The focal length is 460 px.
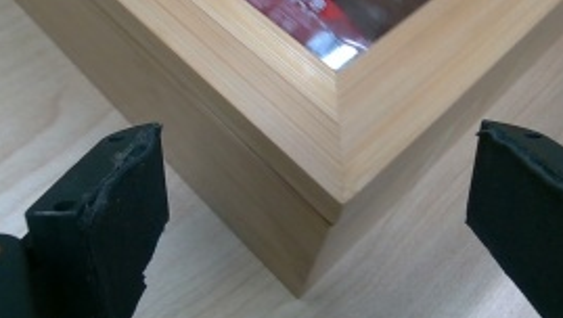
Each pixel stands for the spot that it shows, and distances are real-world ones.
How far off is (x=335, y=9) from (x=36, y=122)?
133 mm

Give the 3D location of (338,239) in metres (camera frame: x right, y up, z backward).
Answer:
(0.016, -0.022, -0.126)

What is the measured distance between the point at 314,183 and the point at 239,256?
0.086 metres

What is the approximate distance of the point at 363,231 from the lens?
0.165m

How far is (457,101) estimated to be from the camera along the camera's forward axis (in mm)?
111

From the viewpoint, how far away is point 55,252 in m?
0.069

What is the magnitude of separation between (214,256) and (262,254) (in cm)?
2.1

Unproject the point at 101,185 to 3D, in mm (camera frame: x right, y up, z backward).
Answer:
(-30, -4, -75)

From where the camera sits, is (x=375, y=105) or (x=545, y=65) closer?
(x=375, y=105)

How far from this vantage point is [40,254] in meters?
0.069

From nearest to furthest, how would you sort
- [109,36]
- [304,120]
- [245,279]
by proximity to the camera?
[304,120], [109,36], [245,279]

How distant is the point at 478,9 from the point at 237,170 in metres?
0.079

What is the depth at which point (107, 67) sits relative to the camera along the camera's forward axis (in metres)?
0.167

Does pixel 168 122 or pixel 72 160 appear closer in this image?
pixel 168 122

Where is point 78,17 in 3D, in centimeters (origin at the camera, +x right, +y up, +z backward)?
(-6.9, 4.8, -15.6)

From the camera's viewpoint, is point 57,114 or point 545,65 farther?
point 545,65

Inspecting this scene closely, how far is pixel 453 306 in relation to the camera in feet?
0.549

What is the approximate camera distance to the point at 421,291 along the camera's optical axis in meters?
0.169

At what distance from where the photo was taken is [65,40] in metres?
0.193

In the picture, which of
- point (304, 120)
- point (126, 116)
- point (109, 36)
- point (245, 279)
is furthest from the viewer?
point (126, 116)

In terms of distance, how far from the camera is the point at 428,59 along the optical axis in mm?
112

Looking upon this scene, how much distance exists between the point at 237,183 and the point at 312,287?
0.059 meters

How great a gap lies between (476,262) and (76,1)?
0.560ft
